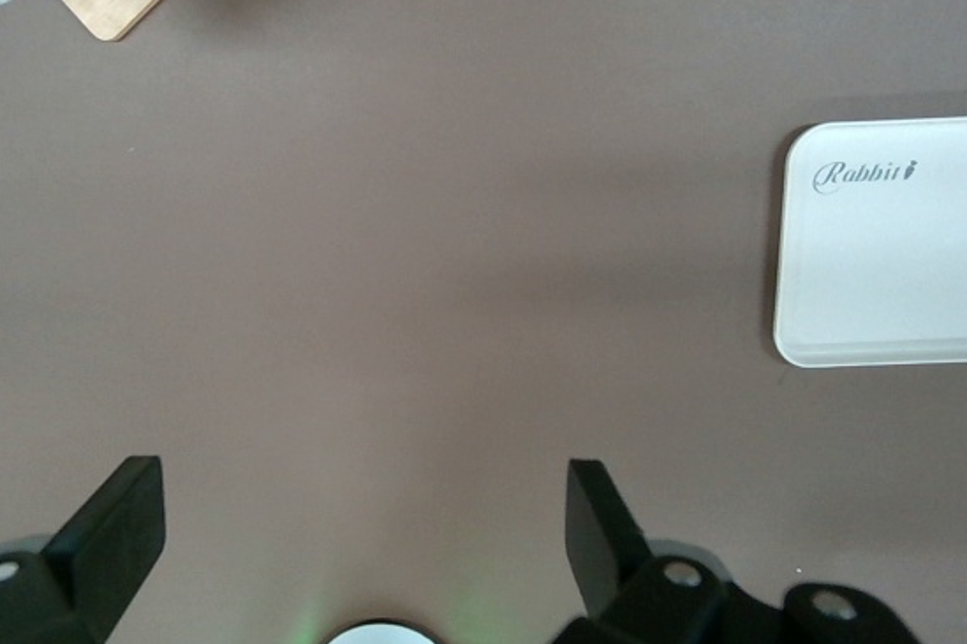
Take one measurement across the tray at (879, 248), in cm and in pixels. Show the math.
Physical span ≈ 22.2 cm
Opposite edges: (870, 122), (870, 365)
Span in pixels = 365 - 122 = 243 px
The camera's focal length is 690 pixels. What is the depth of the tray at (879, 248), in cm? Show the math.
Distance = focal length · physical span / span in pixels = 690 · 22.2 / 243 = 63.0 cm
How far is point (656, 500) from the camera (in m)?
0.658
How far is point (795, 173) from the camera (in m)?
0.586
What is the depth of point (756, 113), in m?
0.579
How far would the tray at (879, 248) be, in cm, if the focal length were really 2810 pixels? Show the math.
Distance = focal length · physical span / span in pixels = 2810 · 22.2 / 243 = 256.7 cm
